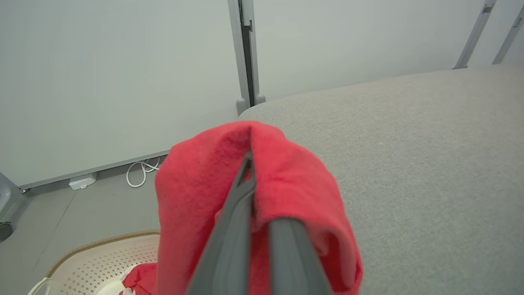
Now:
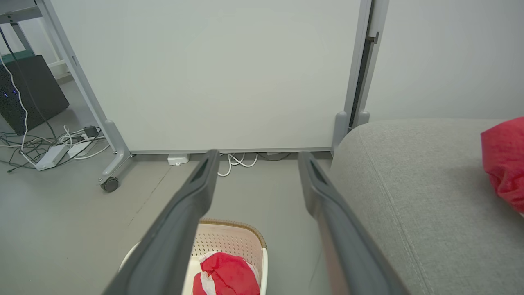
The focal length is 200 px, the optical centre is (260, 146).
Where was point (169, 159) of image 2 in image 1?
[71, 184]
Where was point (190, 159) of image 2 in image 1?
[98, 178]
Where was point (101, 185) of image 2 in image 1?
out of view
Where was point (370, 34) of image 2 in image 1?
[244, 23]
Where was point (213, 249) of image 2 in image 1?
[134, 263]
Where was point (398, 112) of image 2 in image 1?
[288, 90]
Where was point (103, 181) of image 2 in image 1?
out of view
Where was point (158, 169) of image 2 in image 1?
[60, 198]
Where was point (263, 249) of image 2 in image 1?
hidden
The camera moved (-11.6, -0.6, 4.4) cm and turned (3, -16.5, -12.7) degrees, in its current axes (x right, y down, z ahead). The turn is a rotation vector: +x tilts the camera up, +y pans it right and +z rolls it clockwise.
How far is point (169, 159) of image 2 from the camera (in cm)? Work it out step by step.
In image 1: (71, 184)
Lens distortion: too large to triangulate
Depth by eye ≈ 93.9 cm
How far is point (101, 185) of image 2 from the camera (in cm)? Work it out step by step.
In image 1: out of view, so can't triangulate
Depth by eye ≈ 79.3 cm
